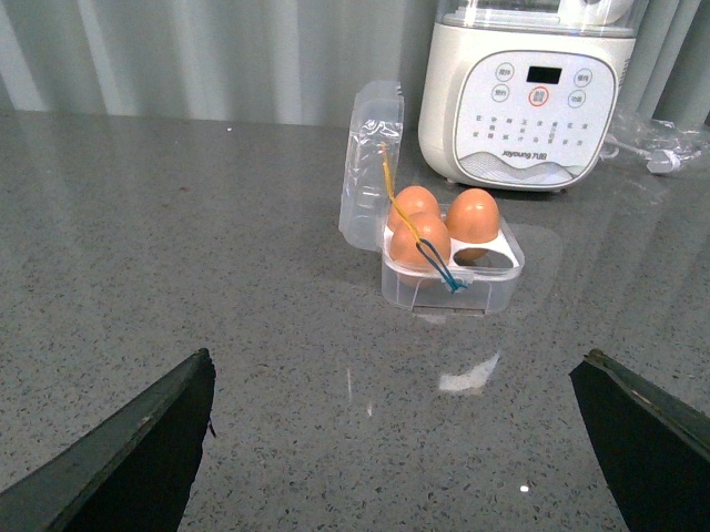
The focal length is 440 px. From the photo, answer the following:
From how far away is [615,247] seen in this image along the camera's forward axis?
1.363ft

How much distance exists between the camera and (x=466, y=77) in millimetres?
430

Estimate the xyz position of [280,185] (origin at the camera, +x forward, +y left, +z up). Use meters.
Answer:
(0.504, 0.085, 0.099)

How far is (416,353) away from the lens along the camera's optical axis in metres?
0.279

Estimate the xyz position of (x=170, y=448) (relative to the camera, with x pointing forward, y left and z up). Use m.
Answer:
(0.079, 0.033, -0.032)

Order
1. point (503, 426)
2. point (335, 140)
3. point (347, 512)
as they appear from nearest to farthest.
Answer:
point (347, 512), point (503, 426), point (335, 140)

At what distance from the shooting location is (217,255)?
0.367 meters

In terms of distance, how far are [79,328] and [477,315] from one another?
0.873 feet

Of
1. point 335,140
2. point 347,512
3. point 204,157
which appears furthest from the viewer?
point 335,140

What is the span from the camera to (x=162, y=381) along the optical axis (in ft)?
0.281

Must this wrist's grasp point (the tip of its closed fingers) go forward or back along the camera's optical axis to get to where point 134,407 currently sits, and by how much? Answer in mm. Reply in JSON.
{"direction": "back", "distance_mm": 24}

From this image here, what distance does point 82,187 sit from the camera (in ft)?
1.553

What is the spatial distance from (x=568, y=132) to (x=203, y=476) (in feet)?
1.445

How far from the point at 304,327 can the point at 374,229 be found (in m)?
0.087

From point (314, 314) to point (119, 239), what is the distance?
20.0 cm

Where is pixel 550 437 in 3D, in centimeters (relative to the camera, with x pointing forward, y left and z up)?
(23.0, -10.3, -8.6)

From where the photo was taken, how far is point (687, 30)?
2.038ft

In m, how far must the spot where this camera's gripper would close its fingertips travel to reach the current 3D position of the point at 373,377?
0.163

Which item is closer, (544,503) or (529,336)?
(544,503)

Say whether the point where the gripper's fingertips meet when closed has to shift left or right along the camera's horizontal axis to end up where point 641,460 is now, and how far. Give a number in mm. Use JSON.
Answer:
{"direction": "right", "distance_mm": 44}

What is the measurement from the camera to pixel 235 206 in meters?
0.450

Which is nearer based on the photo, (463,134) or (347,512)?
(347,512)

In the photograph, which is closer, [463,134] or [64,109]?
[463,134]

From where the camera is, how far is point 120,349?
269 millimetres

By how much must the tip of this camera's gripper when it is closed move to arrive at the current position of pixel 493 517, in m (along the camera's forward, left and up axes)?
(0.092, -0.052, -0.086)

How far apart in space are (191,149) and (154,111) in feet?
0.624

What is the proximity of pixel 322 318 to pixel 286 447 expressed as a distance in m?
0.102
